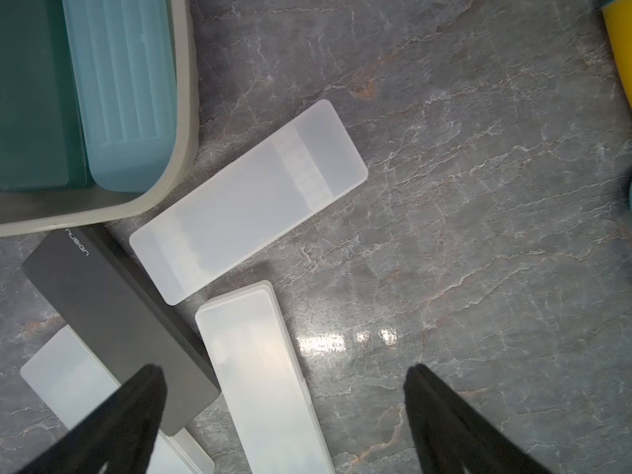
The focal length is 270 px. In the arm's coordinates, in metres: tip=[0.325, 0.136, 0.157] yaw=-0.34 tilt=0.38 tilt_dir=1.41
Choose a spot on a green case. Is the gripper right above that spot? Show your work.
Green case: at (17, 30)
Spot straight below the gripper: (292, 276)
Error right in the picture: about -0.211 m
Error up in the picture: about 0.181 m
Picture right, in the arm's axes = (cos(yaw), sin(yaw)) = (cos(-0.34), sin(-0.34)) = (0.943, -0.333)
Picture up, in the arm's axes = (-sin(yaw), cos(yaw)) = (0.333, 0.943)
Move = error right * picture right + error up * picture up = -0.211 * (0.943, -0.333) + 0.181 * (0.333, 0.943) = (-0.139, 0.241) m
Goal = tip + move = (0.325, 0.136) + (-0.139, 0.241) = (0.186, 0.377) m
Distance to move = sqrt((-0.139)^2 + 0.241^2) = 0.278 m
Lined up (within 0.02 m)? 0.278 >= 0.02, so no
